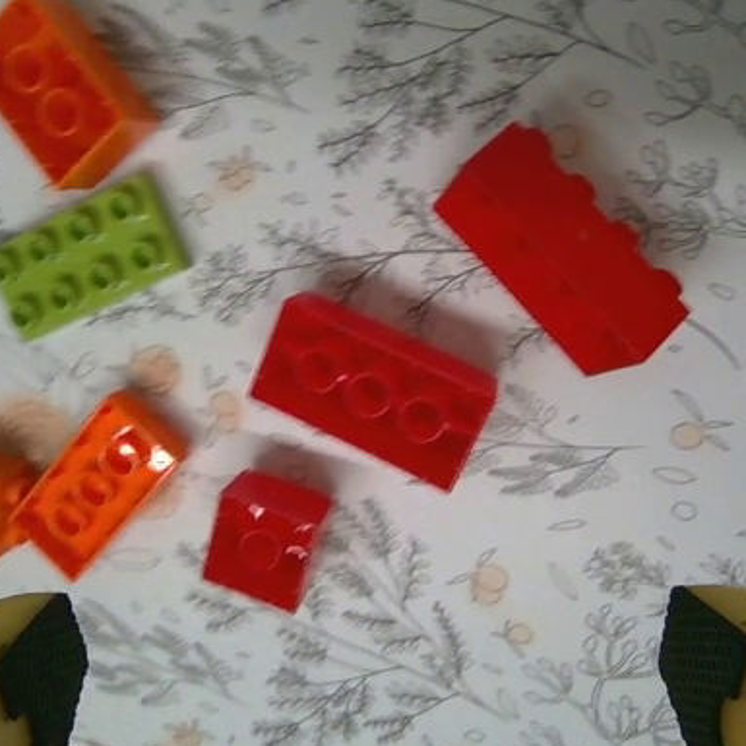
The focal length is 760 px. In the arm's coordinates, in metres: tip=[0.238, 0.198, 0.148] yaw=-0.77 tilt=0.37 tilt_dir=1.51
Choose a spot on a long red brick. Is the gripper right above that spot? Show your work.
Long red brick: pixel (373, 388)
Where the gripper would land: (471, 401)
Error right in the picture ~ -0.028 m
Error up in the picture ~ 0.003 m
Picture right, in the arm's axes = (cos(yaw), sin(yaw)) = (cos(-0.77), sin(-0.77)) = (0.718, -0.696)
Picture up, in the arm's axes = (-sin(yaw), cos(yaw)) = (0.696, 0.718)
Move = error right * picture right + error up * picture up = -0.028 * (0.718, -0.696) + 0.003 * (0.696, 0.718) = (-0.018, 0.022) m
Target = tip + move = (0.238, 0.198) + (-0.018, 0.022) = (0.220, 0.220) m
Length of the move = sqrt((-0.018)**2 + 0.022**2) = 0.028 m
Lined up (within 0.02 m)? 0.028 >= 0.02, so no
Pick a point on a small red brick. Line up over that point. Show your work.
Small red brick: pixel (266, 537)
Where the gripper would land: (471, 401)
Error right in the picture ~ -0.061 m
Error up in the picture ~ -0.044 m
Picture right, in the arm's axes = (cos(yaw), sin(yaw)) = (cos(-0.77), sin(-0.77)) = (0.718, -0.696)
Picture up, in the arm's axes = (-sin(yaw), cos(yaw)) = (0.696, 0.718)
Move = error right * picture right + error up * picture up = -0.061 * (0.718, -0.696) + (-0.044) * (0.696, 0.718) = (-0.074, 0.011) m
Target = tip + move = (0.238, 0.198) + (-0.074, 0.011) = (0.164, 0.209) m
Length of the move = sqrt((-0.074)**2 + 0.011**2) = 0.075 m
Lined up already (within 0.02 m)? 0.075 >= 0.02, so no
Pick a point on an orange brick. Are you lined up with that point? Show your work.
Orange brick: pixel (101, 479)
Where the gripper would land: (471, 401)
Error right in the picture ~ -0.121 m
Error up in the picture ~ -0.034 m
Picture right, in the arm's axes = (cos(yaw), sin(yaw)) = (cos(-0.77), sin(-0.77)) = (0.718, -0.696)
Picture up, in the arm's axes = (-sin(yaw), cos(yaw)) = (0.696, 0.718)
Move = error right * picture right + error up * picture up = -0.121 * (0.718, -0.696) + (-0.034) * (0.696, 0.718) = (-0.111, 0.060) m
Target = tip + move = (0.238, 0.198) + (-0.111, 0.060) = (0.127, 0.258) m
Length of the move = sqrt((-0.111)**2 + 0.060**2) = 0.126 m
Lined up (within 0.02 m)? 0.126 >= 0.02, so no
